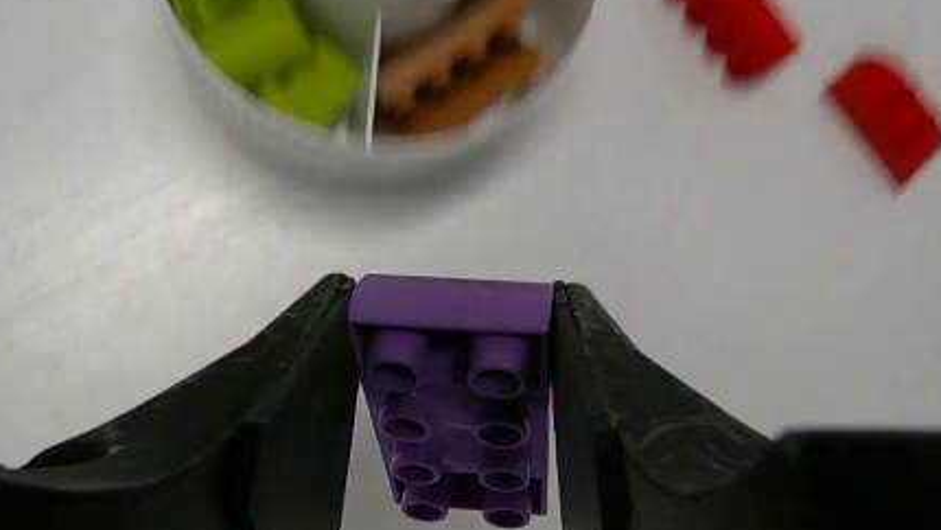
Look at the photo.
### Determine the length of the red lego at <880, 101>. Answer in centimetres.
5.8

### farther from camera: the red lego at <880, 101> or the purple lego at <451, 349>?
red lego

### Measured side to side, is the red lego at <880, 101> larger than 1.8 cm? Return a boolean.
True

